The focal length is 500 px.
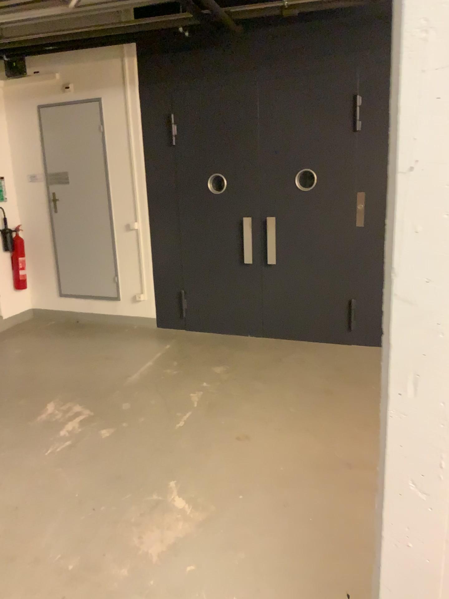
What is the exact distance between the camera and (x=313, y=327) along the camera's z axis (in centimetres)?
486

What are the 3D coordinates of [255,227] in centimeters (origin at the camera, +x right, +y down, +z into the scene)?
(30, -64, 486)

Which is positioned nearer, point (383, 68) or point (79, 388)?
point (79, 388)

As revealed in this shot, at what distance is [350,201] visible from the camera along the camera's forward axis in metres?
4.48

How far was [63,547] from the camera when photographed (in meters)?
2.20

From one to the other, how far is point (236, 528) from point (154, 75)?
4.24 metres

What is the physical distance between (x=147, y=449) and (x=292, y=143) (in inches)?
117

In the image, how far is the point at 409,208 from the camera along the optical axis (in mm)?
679

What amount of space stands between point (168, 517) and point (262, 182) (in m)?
3.22

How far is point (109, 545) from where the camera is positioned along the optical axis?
86.7 inches

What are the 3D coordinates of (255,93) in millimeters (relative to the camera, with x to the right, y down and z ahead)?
(287, -1821, 4574)

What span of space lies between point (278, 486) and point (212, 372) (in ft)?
5.60

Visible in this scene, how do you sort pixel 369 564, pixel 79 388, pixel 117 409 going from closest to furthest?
pixel 369 564 → pixel 117 409 → pixel 79 388

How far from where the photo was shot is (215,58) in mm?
4660

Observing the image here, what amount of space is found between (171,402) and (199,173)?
7.81 feet

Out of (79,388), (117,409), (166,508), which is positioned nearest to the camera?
(166,508)

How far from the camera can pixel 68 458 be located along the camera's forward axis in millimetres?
2914

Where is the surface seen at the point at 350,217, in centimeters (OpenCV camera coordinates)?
(115, -68, 450)

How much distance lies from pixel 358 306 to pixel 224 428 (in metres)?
2.03

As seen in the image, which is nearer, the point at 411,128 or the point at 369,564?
the point at 411,128

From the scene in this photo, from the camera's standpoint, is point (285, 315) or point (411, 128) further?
point (285, 315)

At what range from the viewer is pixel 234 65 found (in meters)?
4.61

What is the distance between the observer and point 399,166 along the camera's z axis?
0.68 m
